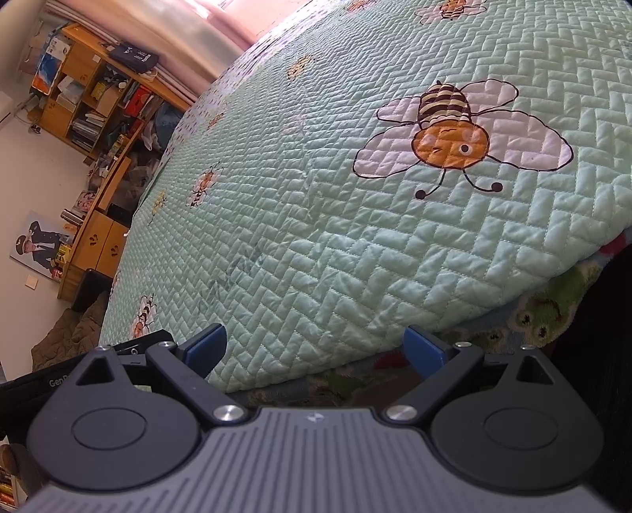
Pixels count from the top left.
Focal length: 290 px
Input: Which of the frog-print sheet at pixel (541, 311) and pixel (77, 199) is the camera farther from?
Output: pixel (77, 199)
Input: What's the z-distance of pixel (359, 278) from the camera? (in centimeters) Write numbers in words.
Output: twenty-two centimetres
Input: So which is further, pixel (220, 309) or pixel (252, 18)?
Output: pixel (252, 18)
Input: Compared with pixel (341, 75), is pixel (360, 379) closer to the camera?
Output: yes
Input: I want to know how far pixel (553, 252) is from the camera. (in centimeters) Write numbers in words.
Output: fourteen centimetres
